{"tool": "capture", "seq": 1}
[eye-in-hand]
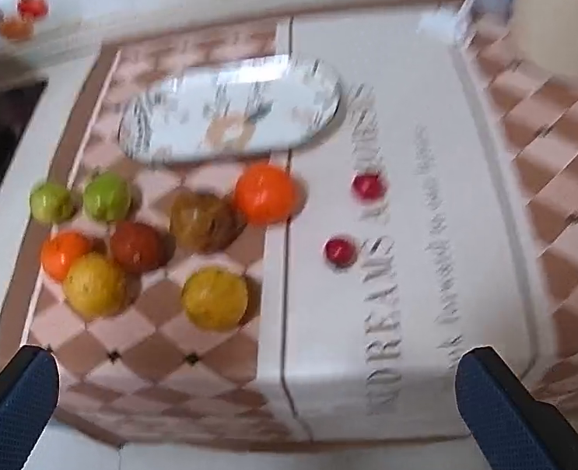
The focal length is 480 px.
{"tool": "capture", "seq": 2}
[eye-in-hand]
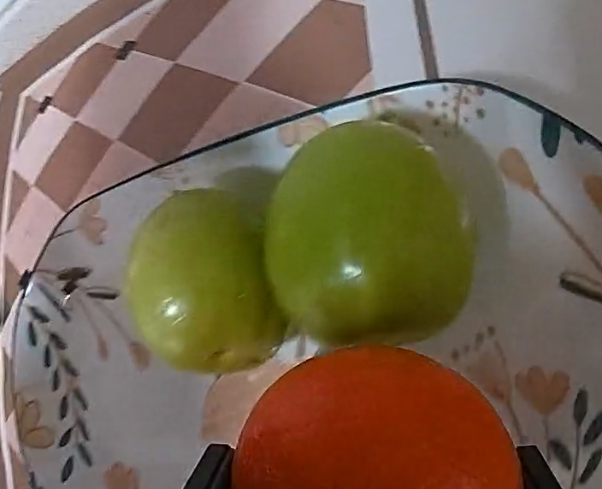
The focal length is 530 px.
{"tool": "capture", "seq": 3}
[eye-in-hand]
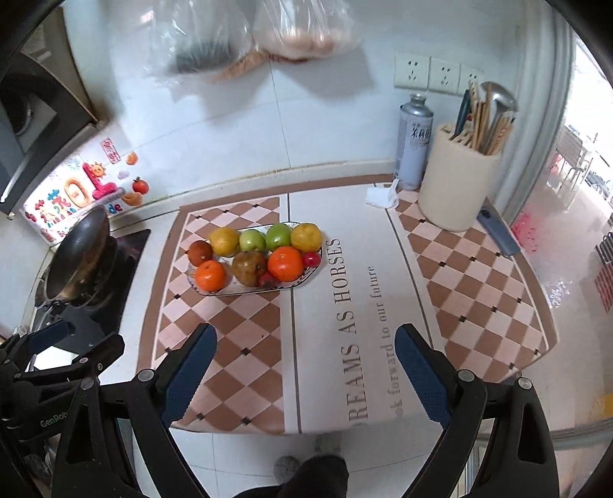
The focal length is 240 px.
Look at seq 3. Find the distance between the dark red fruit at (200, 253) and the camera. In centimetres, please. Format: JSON {"result_cm": 43.1}
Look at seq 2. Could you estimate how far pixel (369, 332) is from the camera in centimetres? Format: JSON {"result_cm": 12.1}
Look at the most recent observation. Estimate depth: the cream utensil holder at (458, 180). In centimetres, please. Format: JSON {"result_cm": 36.3}
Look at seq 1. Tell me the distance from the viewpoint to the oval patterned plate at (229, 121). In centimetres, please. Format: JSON {"result_cm": 57.3}
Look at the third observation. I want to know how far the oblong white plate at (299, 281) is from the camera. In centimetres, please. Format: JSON {"result_cm": 41.2}
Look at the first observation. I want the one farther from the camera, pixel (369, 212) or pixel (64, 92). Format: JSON {"result": "pixel (64, 92)"}
